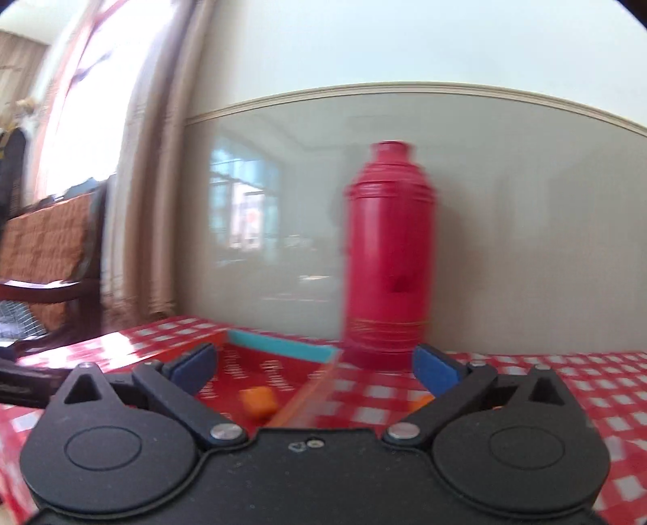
| the red flask measured width | 13.5cm. |
| depth to the red flask | 41.3cm. |
